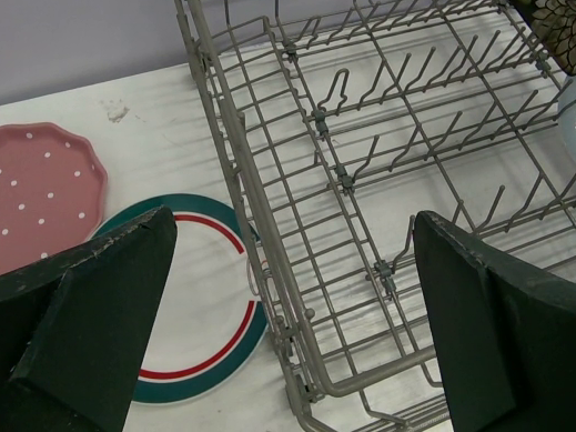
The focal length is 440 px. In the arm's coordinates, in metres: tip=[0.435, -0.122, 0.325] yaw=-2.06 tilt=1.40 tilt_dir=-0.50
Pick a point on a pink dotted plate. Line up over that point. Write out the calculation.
Pink dotted plate: pixel (33, 179)
Where the gripper would land: (284, 297)
Gap right in the picture ≈ -0.274 m
Gap up in the picture ≈ 0.162 m
Picture right, in the arm's axes = (cos(yaw), sin(yaw)) = (cos(-2.06), sin(-2.06)) = (-0.470, -0.883)
Picture up, in the arm's axes = (-sin(yaw), cos(yaw)) = (0.883, -0.470)
Move = gap right · picture right + gap up · picture up = -0.274 · (-0.470, -0.883) + 0.162 · (0.883, -0.470) = (0.272, 0.166) m
Target = tip + move = (0.435, -0.122) + (0.272, 0.166) = (0.707, 0.044) m
Distance to move = √(0.272² + 0.166²) = 0.319 m
Lined up already (within 0.02 m)? 0.319 ≥ 0.02, so no
